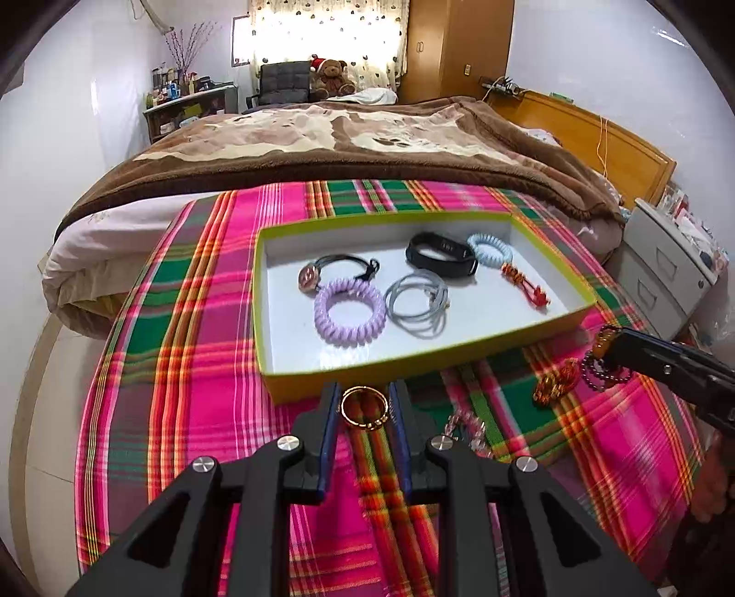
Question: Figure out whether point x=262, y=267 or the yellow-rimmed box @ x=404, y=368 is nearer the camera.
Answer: Should be the yellow-rimmed box @ x=404, y=368.

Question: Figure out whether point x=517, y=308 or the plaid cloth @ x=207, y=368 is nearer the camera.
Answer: Should be the plaid cloth @ x=207, y=368.

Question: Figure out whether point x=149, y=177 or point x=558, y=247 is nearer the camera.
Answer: Should be point x=558, y=247.

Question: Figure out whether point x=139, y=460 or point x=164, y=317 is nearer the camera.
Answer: Should be point x=139, y=460.

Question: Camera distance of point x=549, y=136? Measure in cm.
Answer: The depth is 104.1 centimeters.

